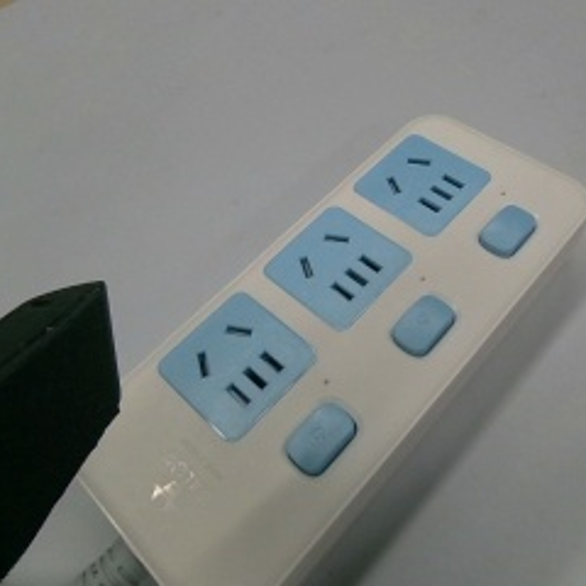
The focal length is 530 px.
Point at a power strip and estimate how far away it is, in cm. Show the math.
Location: (286, 396)
Edges: (239, 276), (423, 429)
Span in the image = sqrt((423 - 239)^2 + (429 - 276)^2) = 239 px
Physical span ≈ 7.0 cm
Distance from the camera = focal length * physical span / span in the image = 530 * 7.0 / 239 = 15.5 cm
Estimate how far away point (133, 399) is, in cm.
14.5
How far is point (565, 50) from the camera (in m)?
0.25
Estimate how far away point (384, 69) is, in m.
0.25
